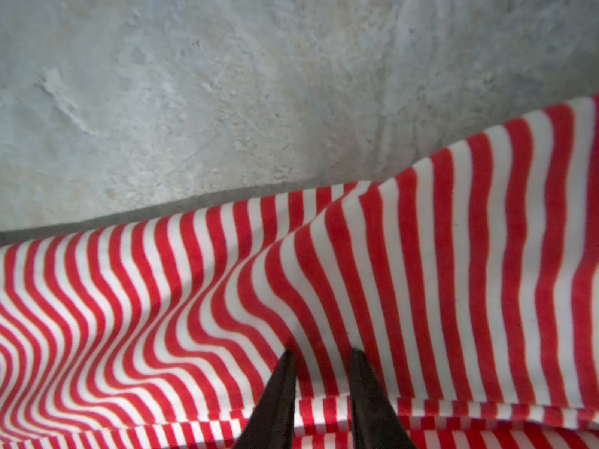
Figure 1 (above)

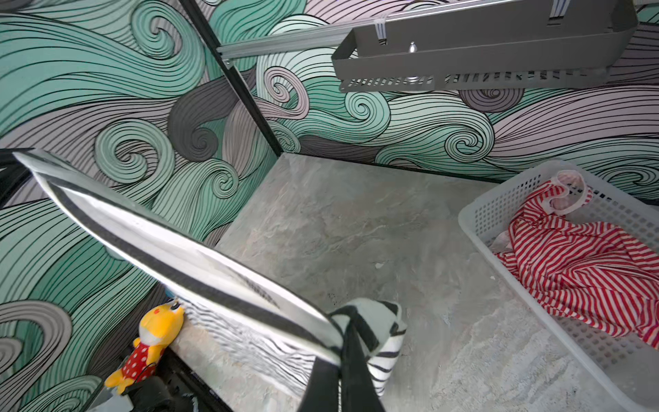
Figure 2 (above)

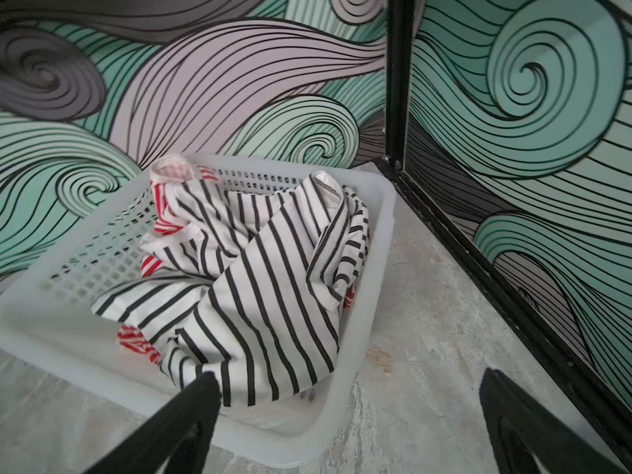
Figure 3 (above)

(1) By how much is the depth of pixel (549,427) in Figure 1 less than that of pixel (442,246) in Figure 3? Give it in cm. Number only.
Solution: 26.5
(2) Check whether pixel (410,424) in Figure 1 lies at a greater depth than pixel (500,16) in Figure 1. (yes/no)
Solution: Yes
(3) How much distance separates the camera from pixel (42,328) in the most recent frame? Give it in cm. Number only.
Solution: 24.9
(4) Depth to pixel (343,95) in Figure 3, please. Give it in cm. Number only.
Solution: 45.3
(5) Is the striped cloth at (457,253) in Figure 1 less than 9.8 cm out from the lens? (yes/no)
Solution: Yes
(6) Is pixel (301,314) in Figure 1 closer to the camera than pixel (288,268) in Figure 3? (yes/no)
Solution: Yes
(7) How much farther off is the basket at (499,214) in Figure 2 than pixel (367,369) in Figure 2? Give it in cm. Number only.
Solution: 46.2
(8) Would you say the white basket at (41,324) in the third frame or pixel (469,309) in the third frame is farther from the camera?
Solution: pixel (469,309) in the third frame
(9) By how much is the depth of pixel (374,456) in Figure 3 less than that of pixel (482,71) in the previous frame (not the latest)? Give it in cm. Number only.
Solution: 10.5
